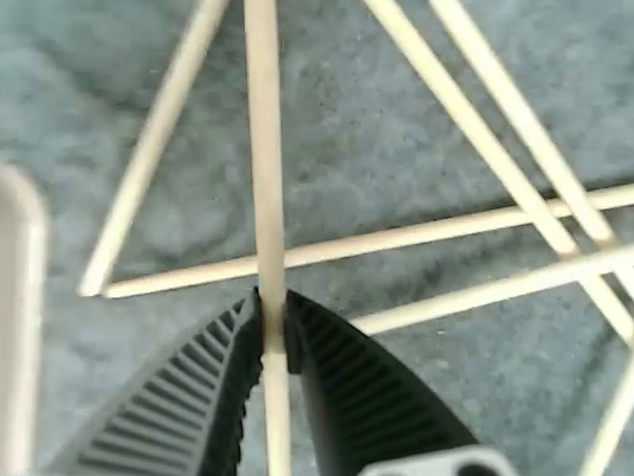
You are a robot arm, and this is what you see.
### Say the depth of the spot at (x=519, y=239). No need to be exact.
Approx. 15 centimeters.

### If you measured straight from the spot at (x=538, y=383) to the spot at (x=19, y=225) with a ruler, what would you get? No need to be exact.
Approx. 17 centimeters.

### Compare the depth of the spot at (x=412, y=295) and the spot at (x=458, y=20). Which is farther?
The spot at (x=412, y=295).

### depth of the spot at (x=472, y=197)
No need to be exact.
Approx. 15 centimeters.

